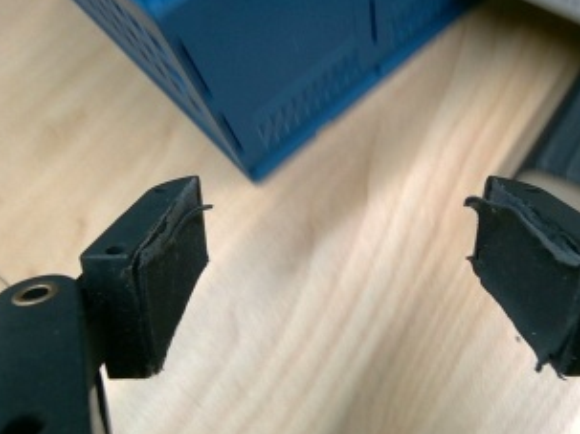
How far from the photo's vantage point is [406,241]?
17.2 centimetres

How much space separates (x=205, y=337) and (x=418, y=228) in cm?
10.0

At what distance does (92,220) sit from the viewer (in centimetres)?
21.6

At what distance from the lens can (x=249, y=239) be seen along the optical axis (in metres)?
0.190

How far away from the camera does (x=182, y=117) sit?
0.767 feet

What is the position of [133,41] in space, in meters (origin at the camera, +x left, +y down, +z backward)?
(0.076, -0.086, -0.205)

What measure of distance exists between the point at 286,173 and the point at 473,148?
0.088m

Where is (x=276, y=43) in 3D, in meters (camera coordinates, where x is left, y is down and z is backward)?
(0.005, -0.066, -0.158)

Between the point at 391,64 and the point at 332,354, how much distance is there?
0.480 feet

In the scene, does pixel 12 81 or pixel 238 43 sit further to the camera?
pixel 12 81

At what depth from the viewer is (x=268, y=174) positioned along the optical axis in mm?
203

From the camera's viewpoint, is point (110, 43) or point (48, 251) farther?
point (110, 43)

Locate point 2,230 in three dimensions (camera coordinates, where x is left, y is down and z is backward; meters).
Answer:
(0.151, 0.007, -0.227)

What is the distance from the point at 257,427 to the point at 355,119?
0.473ft

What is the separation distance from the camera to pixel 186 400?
0.166 meters

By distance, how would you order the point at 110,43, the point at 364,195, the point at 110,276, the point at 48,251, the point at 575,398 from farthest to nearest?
the point at 110,43, the point at 48,251, the point at 364,195, the point at 575,398, the point at 110,276

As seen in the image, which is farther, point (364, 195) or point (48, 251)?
point (48, 251)

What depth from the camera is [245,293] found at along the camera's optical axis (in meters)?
0.179

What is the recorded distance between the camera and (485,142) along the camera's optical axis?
18.4cm

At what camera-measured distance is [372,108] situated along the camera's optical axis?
0.679ft

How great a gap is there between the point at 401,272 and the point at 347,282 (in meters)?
0.022

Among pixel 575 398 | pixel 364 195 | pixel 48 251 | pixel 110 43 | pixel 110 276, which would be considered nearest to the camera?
pixel 110 276

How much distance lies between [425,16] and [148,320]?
20.1 centimetres
